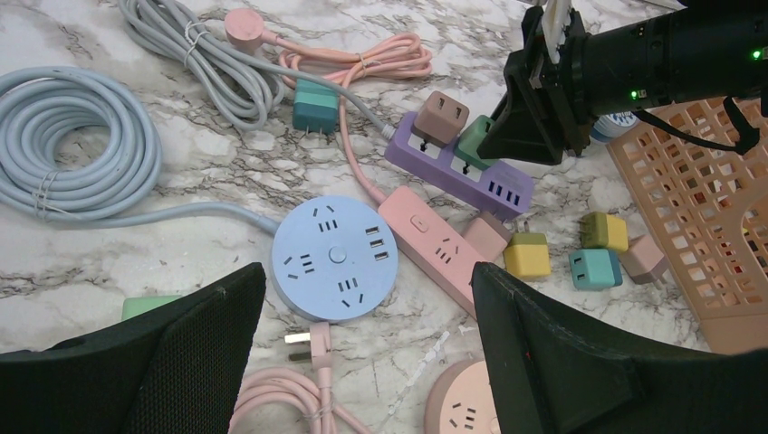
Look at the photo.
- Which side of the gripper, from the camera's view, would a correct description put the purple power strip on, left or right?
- Right.
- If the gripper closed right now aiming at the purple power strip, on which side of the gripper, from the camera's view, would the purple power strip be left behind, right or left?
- Right.
